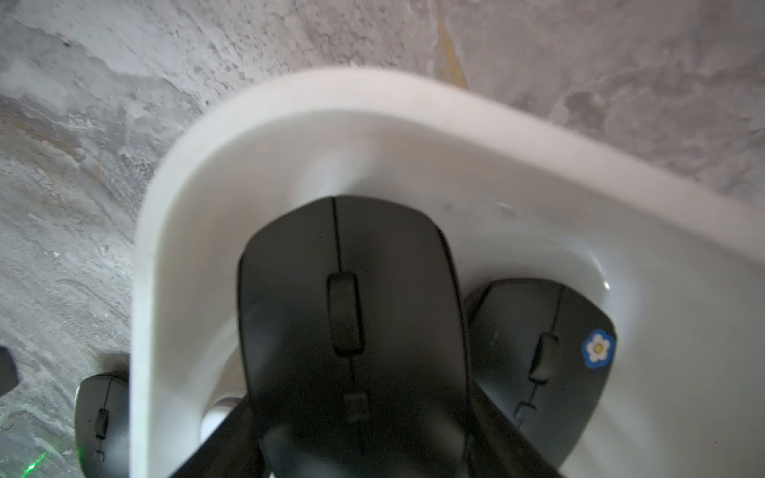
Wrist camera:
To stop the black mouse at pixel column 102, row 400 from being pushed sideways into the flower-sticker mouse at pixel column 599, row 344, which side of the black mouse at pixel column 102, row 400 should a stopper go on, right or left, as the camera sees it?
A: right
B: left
A
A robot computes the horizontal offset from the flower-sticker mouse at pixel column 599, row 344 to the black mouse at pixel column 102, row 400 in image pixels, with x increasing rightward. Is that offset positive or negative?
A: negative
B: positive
A
